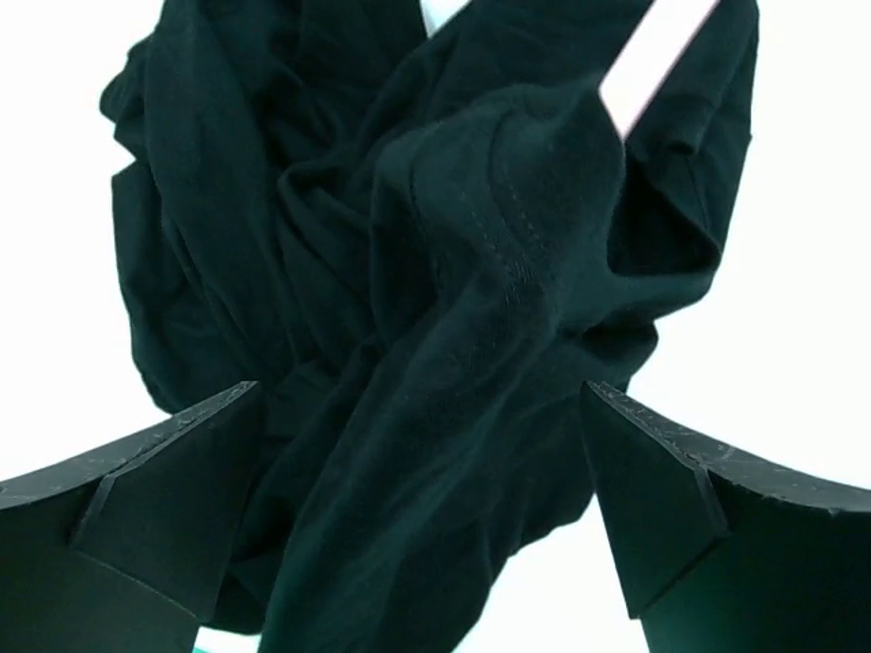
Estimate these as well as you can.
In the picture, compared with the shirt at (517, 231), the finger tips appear lower.
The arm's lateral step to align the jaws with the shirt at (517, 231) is 2.7 centimetres to the right.
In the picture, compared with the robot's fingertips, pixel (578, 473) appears lower.
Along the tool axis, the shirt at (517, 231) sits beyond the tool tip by 2.9 centimetres.
